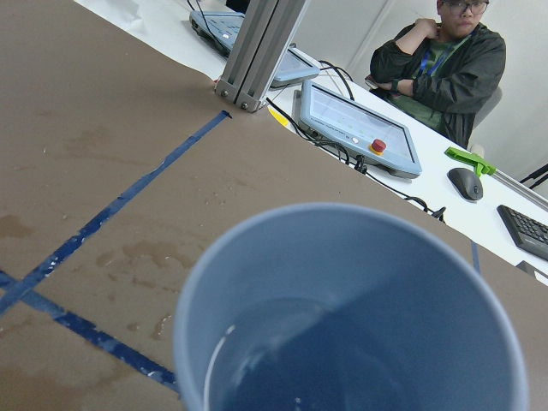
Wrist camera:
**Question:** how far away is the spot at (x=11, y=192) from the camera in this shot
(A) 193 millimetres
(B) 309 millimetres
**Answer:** (B)

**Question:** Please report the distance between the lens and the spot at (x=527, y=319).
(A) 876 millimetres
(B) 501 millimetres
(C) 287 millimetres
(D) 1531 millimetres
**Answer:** (B)

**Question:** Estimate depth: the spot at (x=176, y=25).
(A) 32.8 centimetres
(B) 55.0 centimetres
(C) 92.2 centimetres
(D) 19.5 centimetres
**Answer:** (C)

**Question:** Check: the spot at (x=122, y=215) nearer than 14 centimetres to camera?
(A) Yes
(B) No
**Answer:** (B)

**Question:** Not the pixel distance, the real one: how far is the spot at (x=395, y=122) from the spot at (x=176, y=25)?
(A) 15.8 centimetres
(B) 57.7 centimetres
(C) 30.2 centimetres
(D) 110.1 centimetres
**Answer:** (B)

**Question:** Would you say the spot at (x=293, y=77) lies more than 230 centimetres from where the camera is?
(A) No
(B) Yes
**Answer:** (A)

